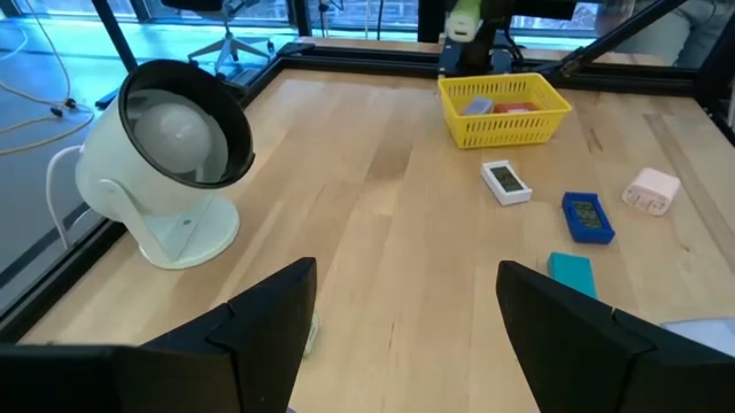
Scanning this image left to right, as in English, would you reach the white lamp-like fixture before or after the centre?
before
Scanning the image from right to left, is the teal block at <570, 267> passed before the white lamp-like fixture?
yes
